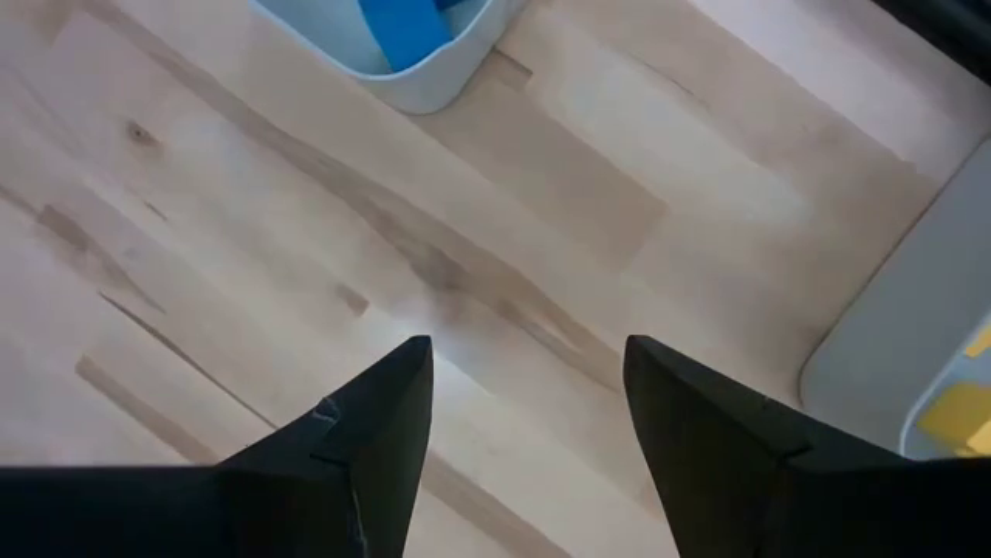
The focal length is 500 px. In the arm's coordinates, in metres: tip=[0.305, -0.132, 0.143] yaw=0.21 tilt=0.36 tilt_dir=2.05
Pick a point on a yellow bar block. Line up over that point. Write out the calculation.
Yellow bar block: at (954, 420)
Spot straight below the gripper: (543, 308)
Offset right in the picture ≈ 0.196 m
Offset up in the picture ≈ -0.051 m
Picture right, in the arm's axes = (cos(yaw), sin(yaw)) = (cos(0.21), sin(0.21)) = (0.978, 0.208)
Picture up, in the arm's axes = (-sin(yaw), cos(yaw)) = (-0.208, 0.978)
Move = offset right × picture right + offset up × picture up = 0.196 × (0.978, 0.208) + (-0.051) × (-0.208, 0.978) = (0.202, -0.009) m
New position = tip + move = (0.305, -0.132) + (0.202, -0.009) = (0.507, -0.141) m
Distance to move = √(0.202² + (-0.009)²) = 0.202 m
Already lined up (within 0.02 m)? 0.202 ≥ 0.02, so no
